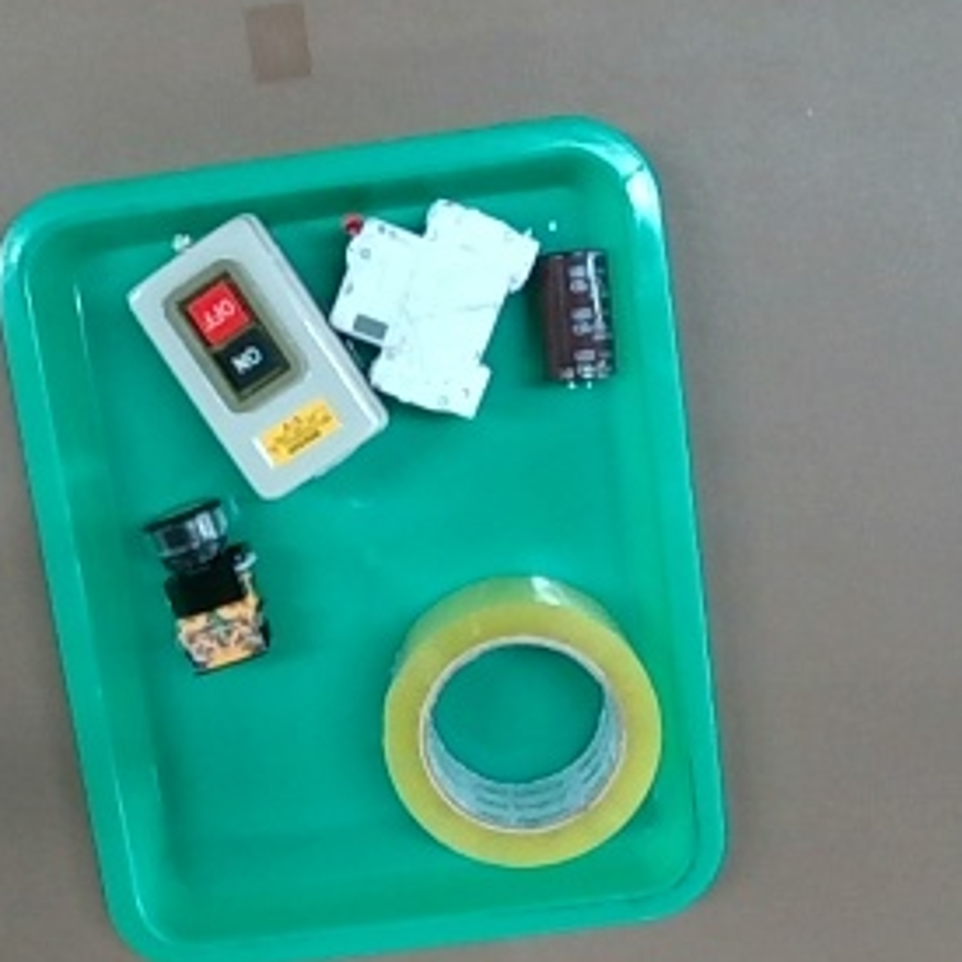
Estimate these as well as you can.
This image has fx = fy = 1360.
In the sentence 'the yellow tape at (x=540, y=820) is ___ than the green tray at (x=253, y=827)', which word makes the sentence false, smaller or bigger?
Answer:
bigger
If the robot must push one through a tight opening, which is the safer choice, the yellow tape or the green tray at (x=253, y=827)?
Answer:
the yellow tape
Starting from the centre of the picture, which direction leads toward the green tray at (x=253, y=827), left or right?
Answer:
left
